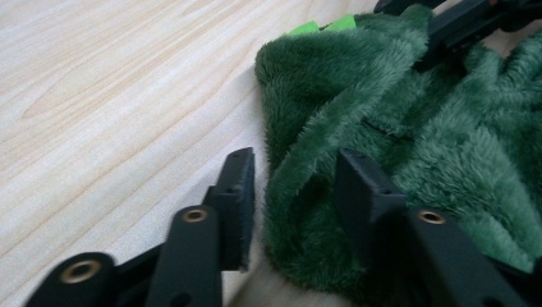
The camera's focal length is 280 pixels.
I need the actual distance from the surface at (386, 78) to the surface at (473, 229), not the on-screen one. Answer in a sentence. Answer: The surface at (386, 78) and the surface at (473, 229) are 6.2 cm apart.
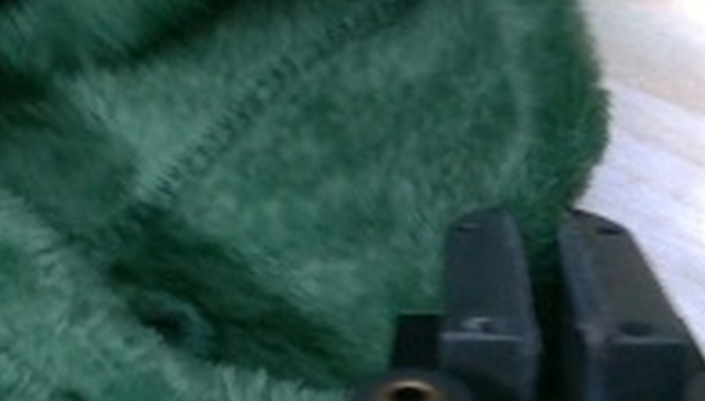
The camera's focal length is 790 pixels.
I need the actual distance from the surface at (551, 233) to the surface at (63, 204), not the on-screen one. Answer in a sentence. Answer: The surface at (551, 233) and the surface at (63, 204) are 8.7 cm apart.
